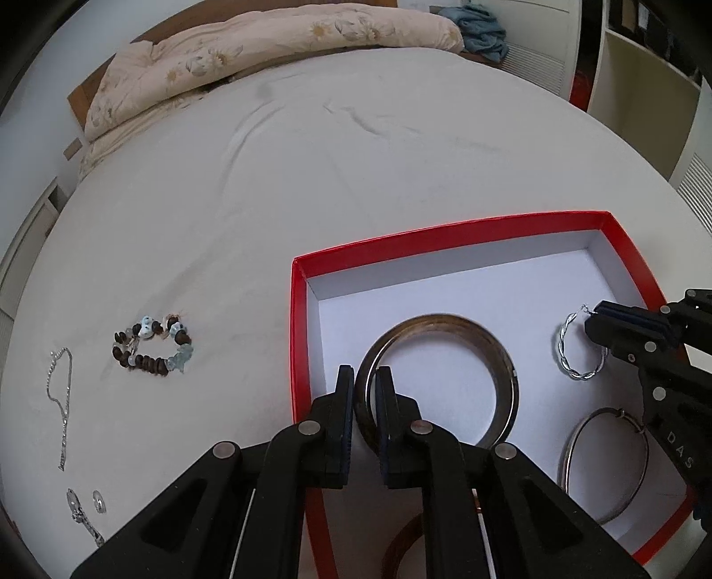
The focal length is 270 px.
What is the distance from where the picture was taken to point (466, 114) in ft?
0.920

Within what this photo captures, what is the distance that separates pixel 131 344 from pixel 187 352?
6.3 centimetres

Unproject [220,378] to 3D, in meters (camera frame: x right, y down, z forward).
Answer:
(-0.080, 0.043, 0.138)

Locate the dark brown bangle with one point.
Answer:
[498, 351]

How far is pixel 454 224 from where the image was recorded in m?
0.123

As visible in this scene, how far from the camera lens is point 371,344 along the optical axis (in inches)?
5.30

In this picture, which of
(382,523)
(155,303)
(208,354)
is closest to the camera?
(382,523)

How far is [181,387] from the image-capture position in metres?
0.137

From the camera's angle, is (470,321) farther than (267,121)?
No

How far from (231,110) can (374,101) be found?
1.106 ft

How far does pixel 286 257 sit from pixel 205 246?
82 millimetres

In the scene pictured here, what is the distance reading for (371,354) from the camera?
12.6 centimetres

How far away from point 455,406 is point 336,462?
0.069 m

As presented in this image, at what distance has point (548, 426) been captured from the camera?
10.0 centimetres

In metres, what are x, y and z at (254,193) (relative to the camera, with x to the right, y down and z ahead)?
(-0.098, -0.100, 0.224)

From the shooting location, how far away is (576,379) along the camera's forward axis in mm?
108

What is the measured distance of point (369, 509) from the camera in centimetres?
9.7

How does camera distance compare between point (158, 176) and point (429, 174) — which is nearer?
point (429, 174)
